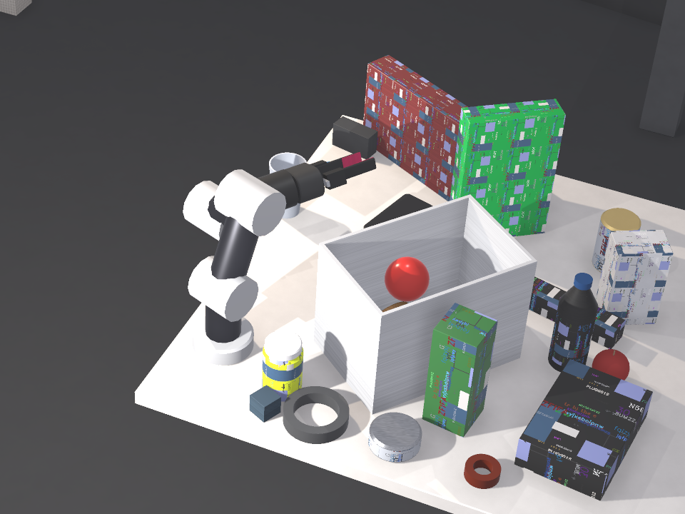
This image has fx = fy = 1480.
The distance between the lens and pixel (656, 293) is 262 cm.
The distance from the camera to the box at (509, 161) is 272 cm.
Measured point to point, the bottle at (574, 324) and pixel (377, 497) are 103 cm apart.
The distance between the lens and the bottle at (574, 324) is 249 cm.
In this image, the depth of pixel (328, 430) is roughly 239 cm.
